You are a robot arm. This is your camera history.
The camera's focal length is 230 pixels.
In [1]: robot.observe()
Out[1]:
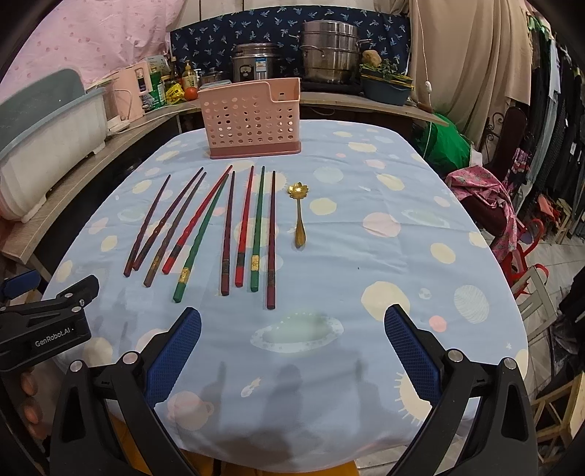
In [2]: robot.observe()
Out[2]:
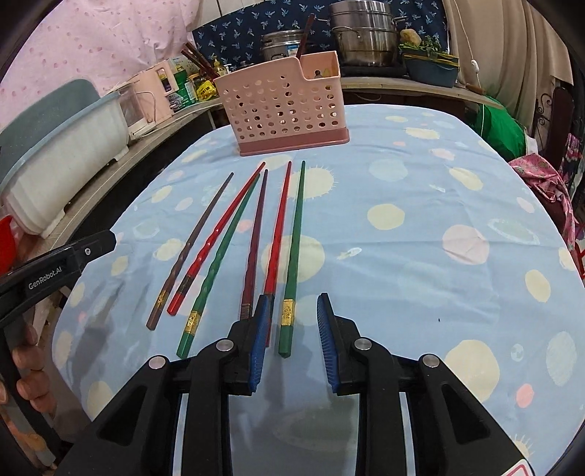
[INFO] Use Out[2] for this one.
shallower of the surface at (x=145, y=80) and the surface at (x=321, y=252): The surface at (x=321, y=252).
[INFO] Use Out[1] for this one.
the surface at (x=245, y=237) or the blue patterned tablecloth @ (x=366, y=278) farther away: The surface at (x=245, y=237).
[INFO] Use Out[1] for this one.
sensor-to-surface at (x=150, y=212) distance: 30 cm.
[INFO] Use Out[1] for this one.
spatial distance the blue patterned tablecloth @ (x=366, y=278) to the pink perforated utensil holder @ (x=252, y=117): 33 cm.
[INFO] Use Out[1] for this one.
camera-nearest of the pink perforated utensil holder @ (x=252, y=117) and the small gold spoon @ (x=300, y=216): The small gold spoon.
